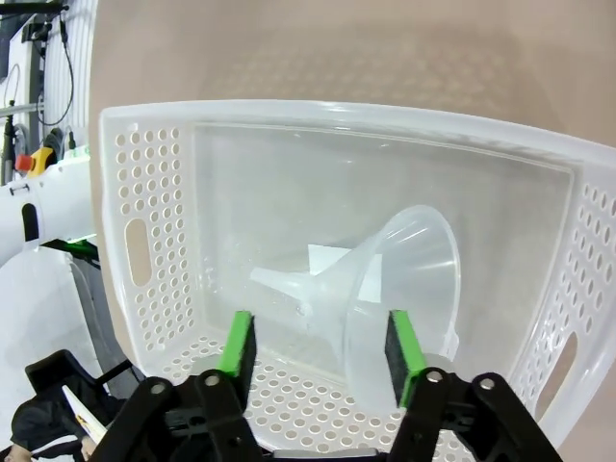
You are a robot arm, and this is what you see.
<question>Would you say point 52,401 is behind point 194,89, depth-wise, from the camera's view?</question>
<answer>yes</answer>
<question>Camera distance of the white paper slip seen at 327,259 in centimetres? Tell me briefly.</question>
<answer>It's 23.1 centimetres away.</answer>
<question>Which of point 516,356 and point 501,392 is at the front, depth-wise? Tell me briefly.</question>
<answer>Point 501,392 is closest.</answer>
